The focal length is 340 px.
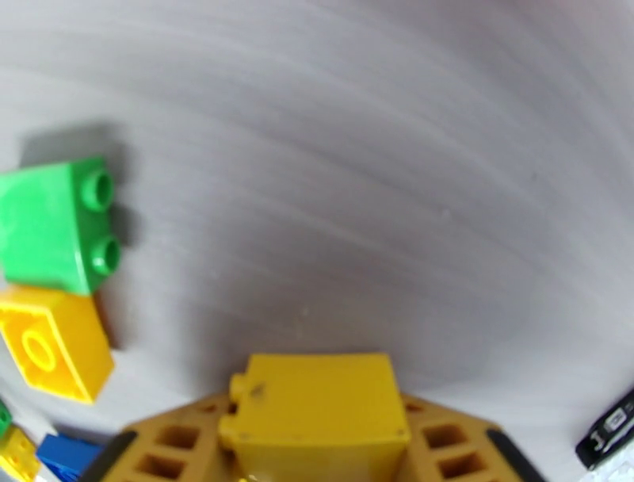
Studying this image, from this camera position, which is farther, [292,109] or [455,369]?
[455,369]

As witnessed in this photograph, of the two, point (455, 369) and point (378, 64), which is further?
point (455, 369)

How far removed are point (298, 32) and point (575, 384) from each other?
184 millimetres

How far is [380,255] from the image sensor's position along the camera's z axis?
0.080 meters

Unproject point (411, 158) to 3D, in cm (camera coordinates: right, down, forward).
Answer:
(2.2, -1.9, 7.3)

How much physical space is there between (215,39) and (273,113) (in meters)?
0.023

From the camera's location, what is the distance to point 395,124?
70mm

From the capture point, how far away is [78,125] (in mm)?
64

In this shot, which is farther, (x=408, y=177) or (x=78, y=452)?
(x=78, y=452)

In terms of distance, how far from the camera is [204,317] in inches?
3.30

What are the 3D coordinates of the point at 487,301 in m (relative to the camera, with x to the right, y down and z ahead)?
(0.051, 0.017, 0.087)

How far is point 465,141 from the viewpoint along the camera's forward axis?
2.81 inches

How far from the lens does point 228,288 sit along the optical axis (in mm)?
81

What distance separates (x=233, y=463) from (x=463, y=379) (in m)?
0.078

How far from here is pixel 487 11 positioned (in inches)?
2.33

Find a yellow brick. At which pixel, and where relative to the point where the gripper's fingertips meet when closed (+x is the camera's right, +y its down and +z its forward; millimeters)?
(317, 413), offset (-2, -11, -24)

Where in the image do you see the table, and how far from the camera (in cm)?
(396, 159), 7.2 cm

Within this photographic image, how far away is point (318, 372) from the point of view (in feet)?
0.265

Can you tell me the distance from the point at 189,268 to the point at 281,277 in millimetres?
24
